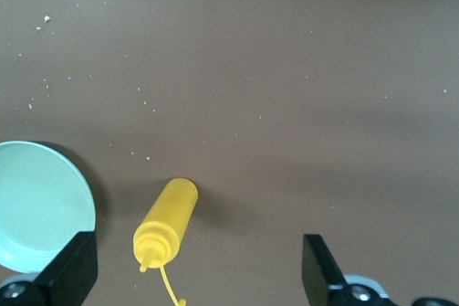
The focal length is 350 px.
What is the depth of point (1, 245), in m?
0.520
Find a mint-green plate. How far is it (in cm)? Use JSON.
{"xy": [25, 198], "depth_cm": 51.1}
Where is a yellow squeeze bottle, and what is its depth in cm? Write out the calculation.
Position in the image: (158, 235)
Endpoints: (133, 240), (179, 245)
Size in pixels = √((179 - 133)² + (245 - 240)²) = 46 px
Real size ≈ 4.7 cm
Depth = focal length × real size / size in pixels = 350 × 4.7 / 46 = 35.8 cm
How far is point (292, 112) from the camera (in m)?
0.461
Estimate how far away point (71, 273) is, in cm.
12.5
